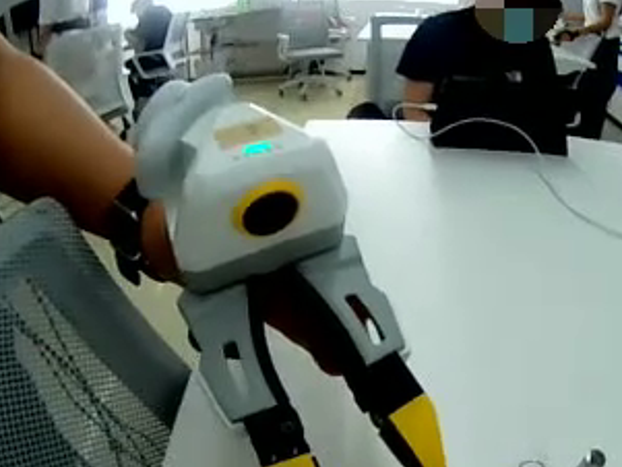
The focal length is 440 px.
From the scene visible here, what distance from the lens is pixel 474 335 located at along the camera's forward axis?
0.312 metres

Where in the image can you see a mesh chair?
(23, 461)

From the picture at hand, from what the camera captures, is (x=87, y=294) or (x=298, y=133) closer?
(x=298, y=133)

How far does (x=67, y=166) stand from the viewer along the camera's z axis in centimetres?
25.8

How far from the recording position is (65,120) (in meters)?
0.259

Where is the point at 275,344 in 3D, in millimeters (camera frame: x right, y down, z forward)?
(-29, 83, 326)

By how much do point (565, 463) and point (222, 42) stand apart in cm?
477.7

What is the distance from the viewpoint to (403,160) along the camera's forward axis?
61.0cm

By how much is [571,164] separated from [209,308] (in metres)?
0.625

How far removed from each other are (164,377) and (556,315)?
319 mm

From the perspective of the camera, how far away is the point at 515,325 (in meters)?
0.317

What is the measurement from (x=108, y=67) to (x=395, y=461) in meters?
2.784

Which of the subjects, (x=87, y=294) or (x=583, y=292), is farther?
(x=583, y=292)

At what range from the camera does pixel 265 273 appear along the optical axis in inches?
7.85

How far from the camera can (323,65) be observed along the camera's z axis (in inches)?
162.22

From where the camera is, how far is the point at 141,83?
3626mm

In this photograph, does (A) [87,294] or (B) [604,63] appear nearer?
(A) [87,294]

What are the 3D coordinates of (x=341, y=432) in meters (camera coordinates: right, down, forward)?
(0.015, 0.124, 0.253)
